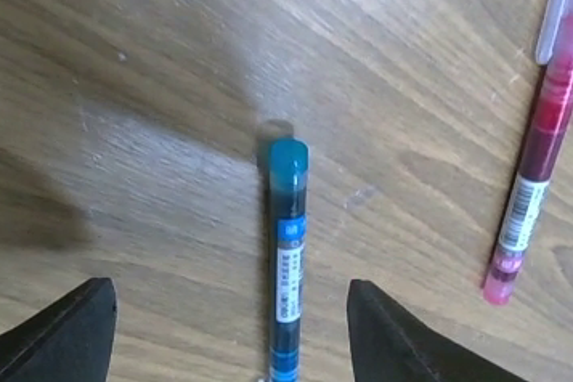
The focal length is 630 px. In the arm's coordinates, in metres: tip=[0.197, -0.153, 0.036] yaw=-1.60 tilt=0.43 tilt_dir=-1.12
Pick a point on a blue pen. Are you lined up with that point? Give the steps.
Blue pen: at (289, 153)
Where the gripper would land: (195, 230)
Offset right in the picture ~ 0.024 m
Offset up in the picture ~ 0.022 m
Picture right, in the arm's axes = (cos(yaw), sin(yaw)) = (cos(-1.60), sin(-1.60)) = (-0.029, -1.000)
Picture up, in the arm's axes = (-sin(yaw), cos(yaw)) = (1.000, -0.029)
Move = offset right * picture right + offset up * picture up = 0.024 * (-0.029, -1.000) + 0.022 * (1.000, -0.029) = (0.021, -0.025) m
New position = tip + move = (0.197, -0.153) + (0.021, -0.025) = (0.218, -0.178) m
Distance to move = sqrt(0.021**2 + (-0.025)**2) = 0.033 m
Lined up (within 0.02 m)? 0.033 >= 0.02, so no
